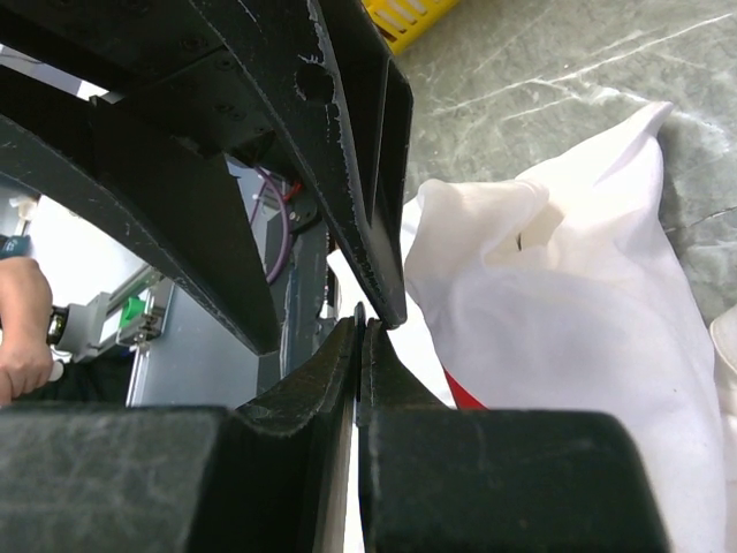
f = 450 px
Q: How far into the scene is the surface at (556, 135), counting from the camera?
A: 32.7 centimeters
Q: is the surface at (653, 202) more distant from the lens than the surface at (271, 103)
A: yes
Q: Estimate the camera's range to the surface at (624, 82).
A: 30.1 centimeters
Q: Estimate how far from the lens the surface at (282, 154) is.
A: 53.4 centimeters
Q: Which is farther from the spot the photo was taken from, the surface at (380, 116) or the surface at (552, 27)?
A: the surface at (552, 27)
